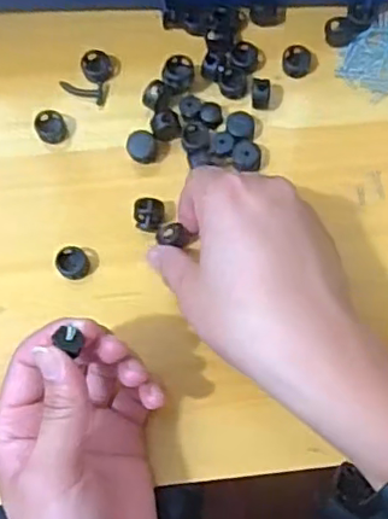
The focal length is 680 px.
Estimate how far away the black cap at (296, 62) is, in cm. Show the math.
Opposite edges: (297, 44), (297, 78)
Actual span: about 2.1 cm
Apparent span = 78 - 44 = 34 px
Depth = focal length * actual span / apparent span = 680 * 2.1 / 34 = 42.0 cm
